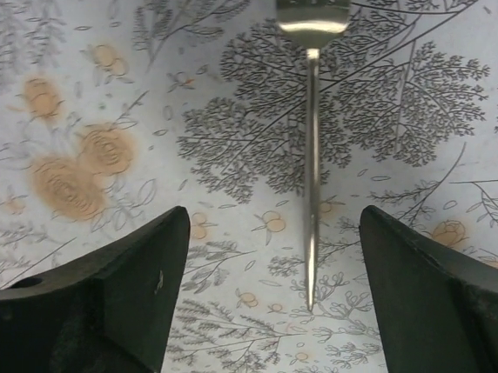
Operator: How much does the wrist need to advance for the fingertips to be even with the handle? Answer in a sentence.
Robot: I'd say 0.036 m.
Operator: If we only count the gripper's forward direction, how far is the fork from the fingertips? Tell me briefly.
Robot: Roughly 0.051 m.
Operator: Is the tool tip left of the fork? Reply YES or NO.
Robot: YES
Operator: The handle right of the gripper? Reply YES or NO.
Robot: YES
